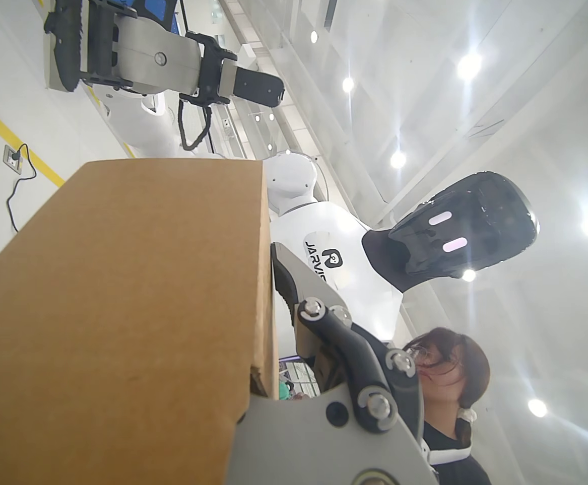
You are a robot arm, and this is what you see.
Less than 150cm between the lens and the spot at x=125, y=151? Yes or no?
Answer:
No.
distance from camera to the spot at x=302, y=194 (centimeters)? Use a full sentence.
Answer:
The distance from the camera to the spot at x=302, y=194 is 52.5cm.
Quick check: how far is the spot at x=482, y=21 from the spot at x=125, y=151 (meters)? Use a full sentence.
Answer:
As the crow flies, the spot at x=482, y=21 to the spot at x=125, y=151 is 5.274m.
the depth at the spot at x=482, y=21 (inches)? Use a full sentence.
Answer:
Measured from the camera, the spot at x=482, y=21 is 124.6in away.
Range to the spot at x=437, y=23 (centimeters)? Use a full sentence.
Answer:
The depth of the spot at x=437, y=23 is 350.6cm.
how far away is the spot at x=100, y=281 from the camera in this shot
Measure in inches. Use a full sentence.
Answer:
The z-distance from the camera to the spot at x=100, y=281 is 2.3in.
